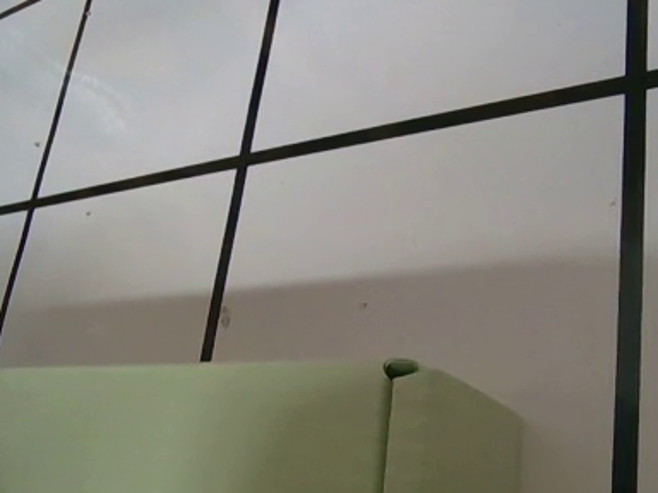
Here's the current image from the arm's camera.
(1) How far off is the box at (146, 481) from point (328, 329)?
Solution: 2 inches
(2) How far off is point (538, 281) from point (307, 262)?
Solution: 2 inches
(3) How far off is point (323, 365) from point (213, 206)?
Solution: 4 inches
(4) How far off is point (340, 216) from point (323, 440)?
Solution: 3 inches
